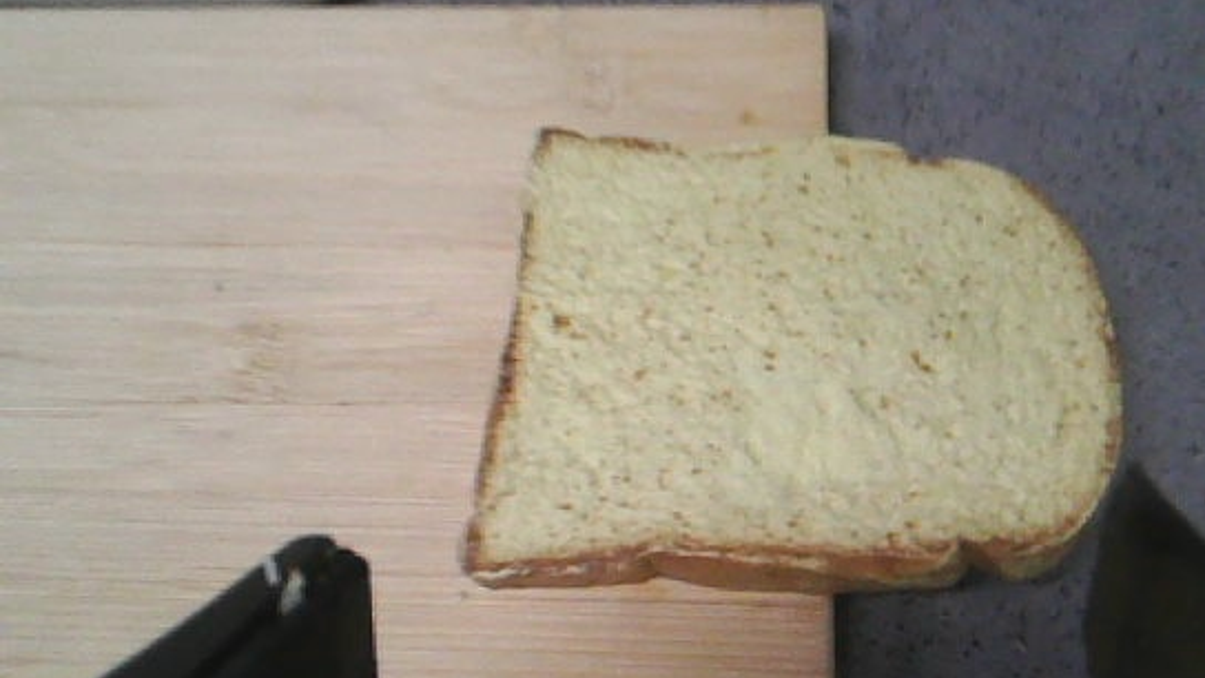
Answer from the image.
the bread depth value (centimeters): 25.3
the bread_width (centimeters): 14.0
